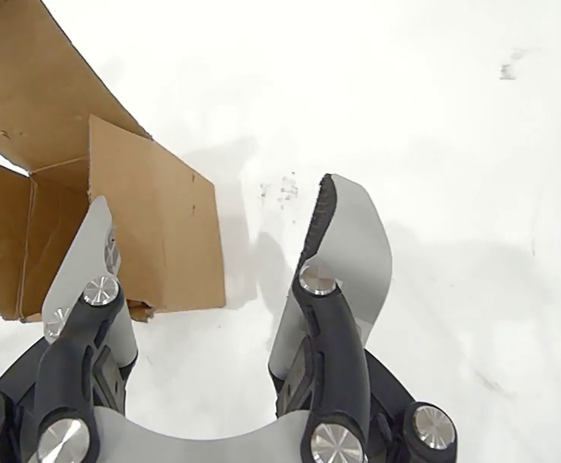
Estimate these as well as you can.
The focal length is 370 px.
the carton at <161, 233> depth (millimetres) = 165
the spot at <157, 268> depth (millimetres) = 155
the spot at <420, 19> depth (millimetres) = 219
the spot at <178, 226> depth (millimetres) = 183
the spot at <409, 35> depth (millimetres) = 219
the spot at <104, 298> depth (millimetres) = 81
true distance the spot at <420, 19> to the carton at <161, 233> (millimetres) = 197
